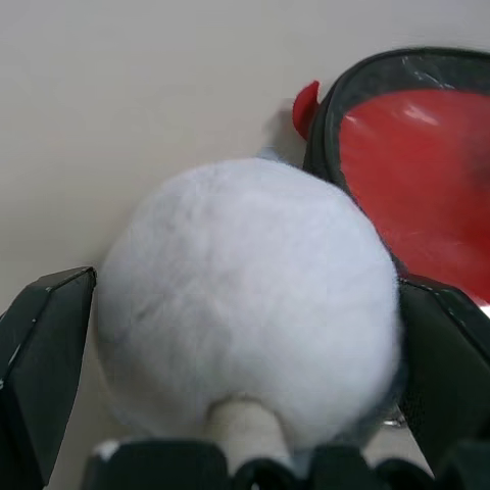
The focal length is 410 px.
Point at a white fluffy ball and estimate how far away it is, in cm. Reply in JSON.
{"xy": [248, 295], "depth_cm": 7.1}
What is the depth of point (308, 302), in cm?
7.2
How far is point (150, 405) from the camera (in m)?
0.076
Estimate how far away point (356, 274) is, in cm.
8.0
